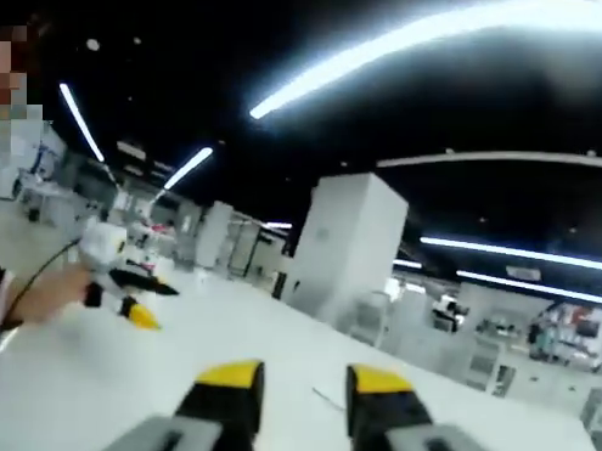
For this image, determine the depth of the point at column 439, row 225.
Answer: 425.8 centimetres
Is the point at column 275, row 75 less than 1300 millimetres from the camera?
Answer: No
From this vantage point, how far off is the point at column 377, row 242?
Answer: 344.9 centimetres
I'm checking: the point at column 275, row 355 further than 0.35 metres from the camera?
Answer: Yes
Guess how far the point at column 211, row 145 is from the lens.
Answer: 419.0 centimetres
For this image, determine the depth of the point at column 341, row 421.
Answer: 34.8 centimetres
